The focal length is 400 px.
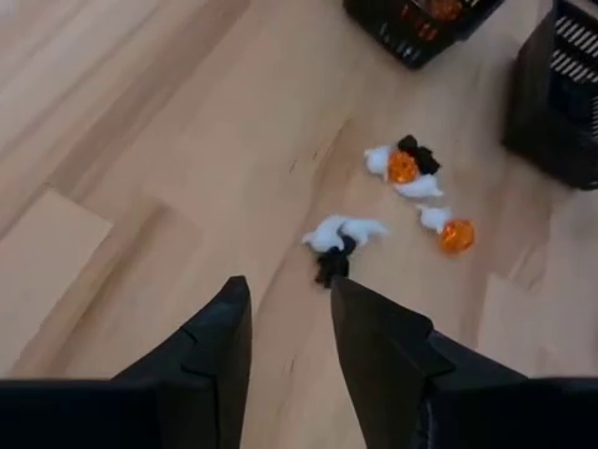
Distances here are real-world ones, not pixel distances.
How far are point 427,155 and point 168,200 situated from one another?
0.192 metres

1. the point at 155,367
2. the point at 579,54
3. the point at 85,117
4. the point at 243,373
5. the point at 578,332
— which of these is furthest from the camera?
the point at 579,54

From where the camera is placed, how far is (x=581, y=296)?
1.059 ft

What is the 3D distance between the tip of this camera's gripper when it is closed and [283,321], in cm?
12.7

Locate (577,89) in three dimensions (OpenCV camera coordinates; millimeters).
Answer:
(275, -134, 425)

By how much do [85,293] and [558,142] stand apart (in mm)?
354

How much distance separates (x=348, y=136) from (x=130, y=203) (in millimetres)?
164

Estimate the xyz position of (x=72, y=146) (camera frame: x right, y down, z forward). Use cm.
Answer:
(-13.3, -4.6, 22.6)

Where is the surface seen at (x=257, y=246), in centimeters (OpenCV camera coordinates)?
(-2.6, 1.3, 24.4)

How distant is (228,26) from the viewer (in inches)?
12.00

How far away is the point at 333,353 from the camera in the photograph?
0.771 ft

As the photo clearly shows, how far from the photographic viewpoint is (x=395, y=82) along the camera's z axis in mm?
345

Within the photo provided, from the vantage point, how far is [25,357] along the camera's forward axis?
17.9 cm

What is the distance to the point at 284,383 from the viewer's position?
0.716 feet

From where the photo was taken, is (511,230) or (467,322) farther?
(511,230)

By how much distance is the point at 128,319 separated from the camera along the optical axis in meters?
0.202

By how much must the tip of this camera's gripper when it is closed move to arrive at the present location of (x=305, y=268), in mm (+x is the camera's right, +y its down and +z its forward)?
(4, 7, 140)

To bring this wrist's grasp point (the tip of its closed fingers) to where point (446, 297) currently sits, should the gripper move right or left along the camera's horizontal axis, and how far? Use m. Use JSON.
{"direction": "right", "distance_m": 0.098}

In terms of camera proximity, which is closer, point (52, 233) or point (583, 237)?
point (52, 233)

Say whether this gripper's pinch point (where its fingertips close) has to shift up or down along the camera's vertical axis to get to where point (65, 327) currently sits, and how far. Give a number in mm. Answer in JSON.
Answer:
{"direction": "down", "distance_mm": 31}

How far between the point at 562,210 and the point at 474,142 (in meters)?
0.092

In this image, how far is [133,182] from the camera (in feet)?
0.758

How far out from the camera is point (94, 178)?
223mm

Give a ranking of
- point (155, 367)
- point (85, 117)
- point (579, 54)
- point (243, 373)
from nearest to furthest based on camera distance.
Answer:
point (155, 367) < point (243, 373) < point (85, 117) < point (579, 54)

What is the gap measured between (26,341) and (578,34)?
1.666 feet

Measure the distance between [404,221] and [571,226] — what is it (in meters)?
0.161

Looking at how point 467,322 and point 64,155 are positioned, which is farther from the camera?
point 467,322
